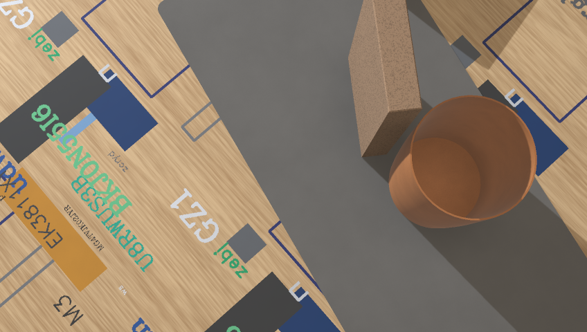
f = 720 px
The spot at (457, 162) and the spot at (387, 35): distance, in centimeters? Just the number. 20.0
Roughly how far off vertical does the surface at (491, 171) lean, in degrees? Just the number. 3
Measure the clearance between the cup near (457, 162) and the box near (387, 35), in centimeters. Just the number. 0.5
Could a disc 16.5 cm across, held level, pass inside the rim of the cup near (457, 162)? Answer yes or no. no
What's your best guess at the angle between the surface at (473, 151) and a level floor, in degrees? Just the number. 87
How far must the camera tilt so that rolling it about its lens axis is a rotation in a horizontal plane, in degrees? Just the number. 9
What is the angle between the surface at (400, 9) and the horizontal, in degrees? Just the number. 0
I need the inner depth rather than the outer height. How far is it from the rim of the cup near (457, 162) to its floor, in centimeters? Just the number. 13.2
